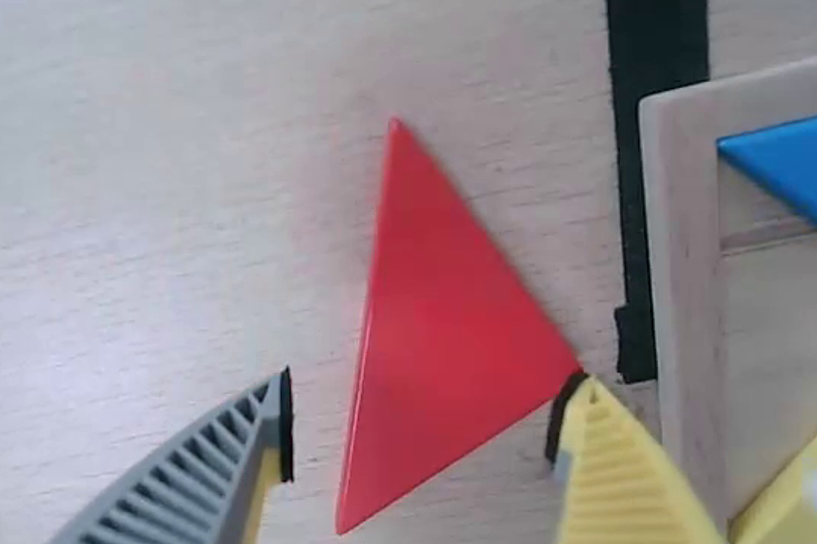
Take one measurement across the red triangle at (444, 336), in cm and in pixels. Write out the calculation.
True size: about 4.6 cm
Edge pixels: (362, 325), (575, 354)
Size in pixels = sqrt((575 - 362)^2 + (354 - 325)^2) = 215 px
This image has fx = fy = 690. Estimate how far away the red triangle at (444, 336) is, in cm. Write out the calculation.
Depth = focal length * true size / size in pixels = 690 * 4.6 / 215 = 14.8 cm
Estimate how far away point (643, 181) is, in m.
0.137
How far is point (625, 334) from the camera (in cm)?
14.8
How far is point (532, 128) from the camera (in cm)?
13.4
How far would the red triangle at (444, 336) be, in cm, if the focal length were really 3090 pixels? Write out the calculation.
Depth = focal length * true size / size in pixels = 3090 * 4.6 / 215 = 66.1 cm
